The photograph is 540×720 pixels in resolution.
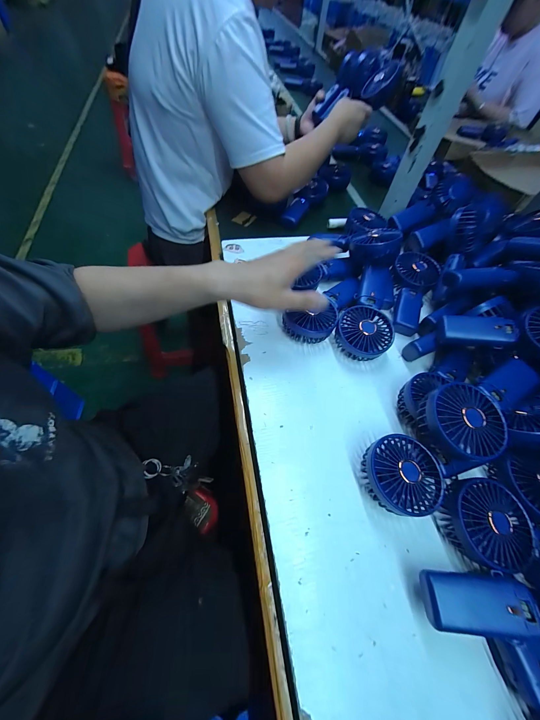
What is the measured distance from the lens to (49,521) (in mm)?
256

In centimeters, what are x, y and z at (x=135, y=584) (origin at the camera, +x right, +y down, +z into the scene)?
(-16.7, 27.9, 31.9)

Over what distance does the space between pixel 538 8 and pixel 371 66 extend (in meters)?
1.31

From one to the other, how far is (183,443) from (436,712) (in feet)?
1.54

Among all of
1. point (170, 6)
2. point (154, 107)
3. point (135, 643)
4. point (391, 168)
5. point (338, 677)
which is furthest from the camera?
point (391, 168)

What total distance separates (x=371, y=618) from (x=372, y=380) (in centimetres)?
27.6

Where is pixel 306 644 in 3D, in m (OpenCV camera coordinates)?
(0.035, 0.274, 0.247)

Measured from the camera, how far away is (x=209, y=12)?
0.41 metres

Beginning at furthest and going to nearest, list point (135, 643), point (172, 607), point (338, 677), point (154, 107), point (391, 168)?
point (391, 168) → point (154, 107) → point (172, 607) → point (135, 643) → point (338, 677)

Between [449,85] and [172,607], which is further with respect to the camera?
[449,85]

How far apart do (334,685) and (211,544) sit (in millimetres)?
248

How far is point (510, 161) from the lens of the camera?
40.86 inches

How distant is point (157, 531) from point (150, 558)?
34 millimetres

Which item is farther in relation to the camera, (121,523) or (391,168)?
(391,168)

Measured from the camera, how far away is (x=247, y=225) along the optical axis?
24.92 inches

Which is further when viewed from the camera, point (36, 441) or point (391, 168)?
point (391, 168)

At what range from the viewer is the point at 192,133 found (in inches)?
20.98

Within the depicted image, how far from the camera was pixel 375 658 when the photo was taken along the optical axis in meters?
0.25

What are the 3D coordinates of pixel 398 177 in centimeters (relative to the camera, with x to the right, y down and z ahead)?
(27.1, -38.7, 54.3)

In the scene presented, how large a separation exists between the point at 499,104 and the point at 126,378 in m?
2.39

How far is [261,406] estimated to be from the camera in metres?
0.36

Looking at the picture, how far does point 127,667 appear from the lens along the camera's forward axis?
0.29 m

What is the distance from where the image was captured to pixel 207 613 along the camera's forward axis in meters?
0.35
